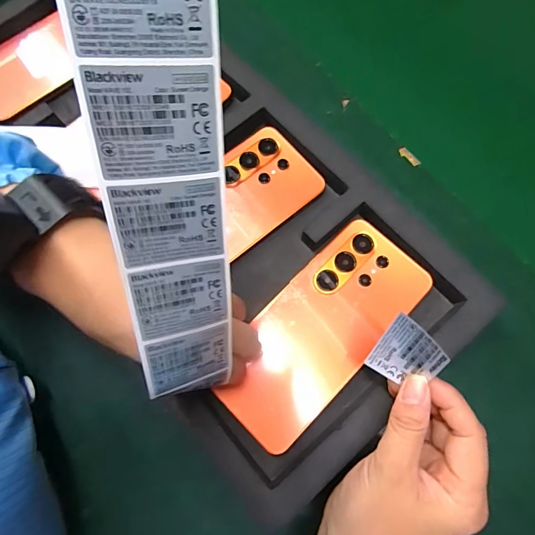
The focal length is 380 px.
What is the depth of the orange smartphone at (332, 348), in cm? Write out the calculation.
Edges: (396, 247), (239, 421)
Real span parallel to the image plane ≈ 17.0 cm
Apparent span = √((396 - 239)² + (421 - 247)²) = 234 px
Distance = focal length × real span / apparent span = 380 × 17.0 / 234 = 27.6 cm
